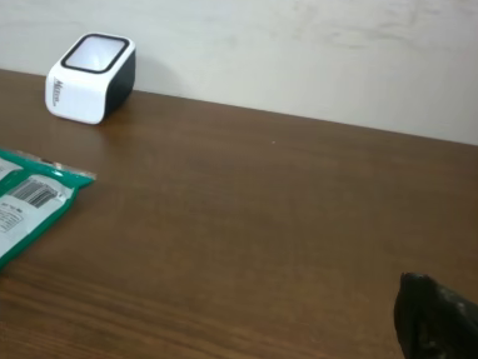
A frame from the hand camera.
gripper to the barcode @ x=34, y=192: go left or go right? Tell me briefly.
Answer: Left, I think.
What's the approach-axis offset to the barcode @ x=34, y=192 from the fingertips? Answer in a sentence.
Answer: It's 25.0 centimeters.
